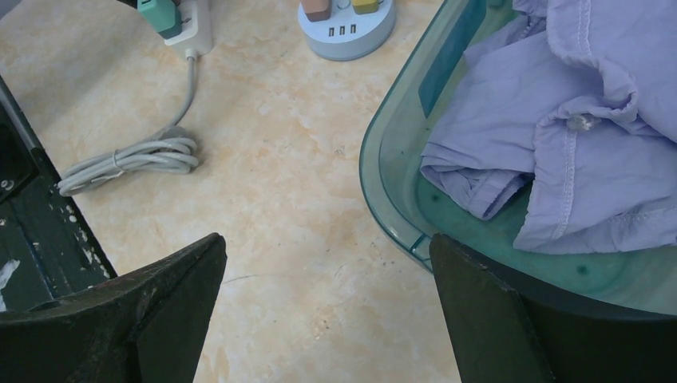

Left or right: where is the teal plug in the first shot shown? left
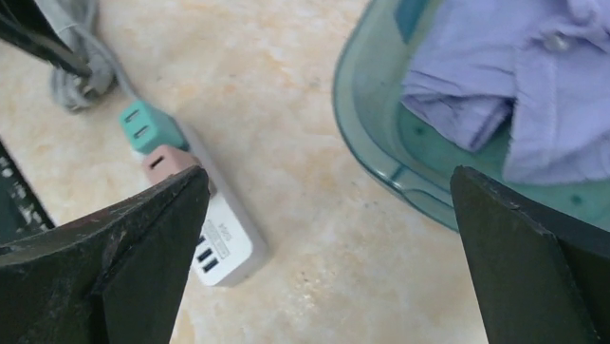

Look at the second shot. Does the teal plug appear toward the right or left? left
